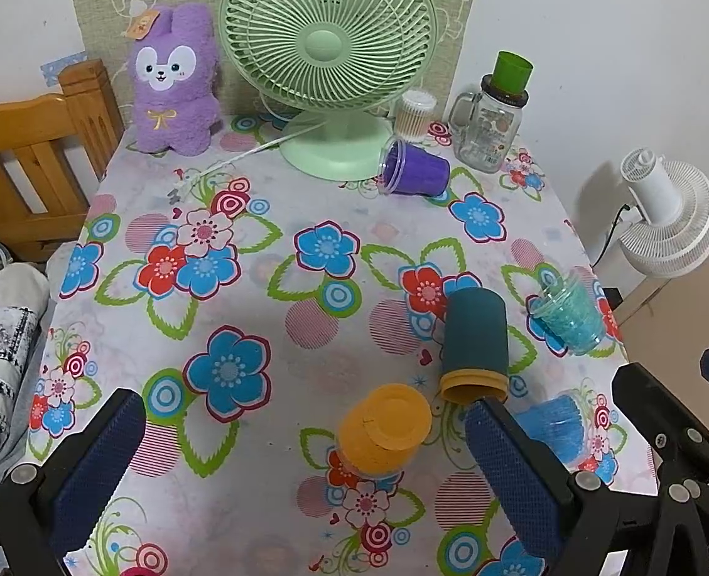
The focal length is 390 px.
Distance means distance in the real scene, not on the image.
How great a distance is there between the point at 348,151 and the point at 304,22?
9.27 inches

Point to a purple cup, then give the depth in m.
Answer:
(412,169), 0.462 m

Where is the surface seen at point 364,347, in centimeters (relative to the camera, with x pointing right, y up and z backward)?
(1.1, -5.9, -38.6)

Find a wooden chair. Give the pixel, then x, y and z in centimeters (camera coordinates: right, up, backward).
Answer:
[4, 171], at (-70.4, 24.2, -51.7)

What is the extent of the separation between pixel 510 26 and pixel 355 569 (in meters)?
0.75

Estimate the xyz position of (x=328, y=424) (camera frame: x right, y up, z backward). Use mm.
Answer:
(-22, -126, -339)

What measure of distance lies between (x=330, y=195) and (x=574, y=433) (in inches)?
15.71

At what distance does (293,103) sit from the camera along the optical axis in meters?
0.40

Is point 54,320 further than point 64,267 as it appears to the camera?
No

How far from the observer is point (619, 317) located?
4.323ft

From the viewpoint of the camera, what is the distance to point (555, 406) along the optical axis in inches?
12.36

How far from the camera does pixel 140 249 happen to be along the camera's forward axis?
41.2 cm

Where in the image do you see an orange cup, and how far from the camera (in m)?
[384, 431], 0.264 m

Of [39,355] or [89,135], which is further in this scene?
[89,135]

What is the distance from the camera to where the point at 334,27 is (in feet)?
0.96

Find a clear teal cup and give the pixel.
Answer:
(568,316)

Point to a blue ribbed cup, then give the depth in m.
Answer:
(554,425), 0.298 m

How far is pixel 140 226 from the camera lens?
1.405 feet

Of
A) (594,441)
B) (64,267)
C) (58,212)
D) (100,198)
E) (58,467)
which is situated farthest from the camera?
(58,212)

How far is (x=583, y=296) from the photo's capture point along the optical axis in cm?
37.9

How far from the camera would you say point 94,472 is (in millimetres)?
68

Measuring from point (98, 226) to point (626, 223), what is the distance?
0.99m
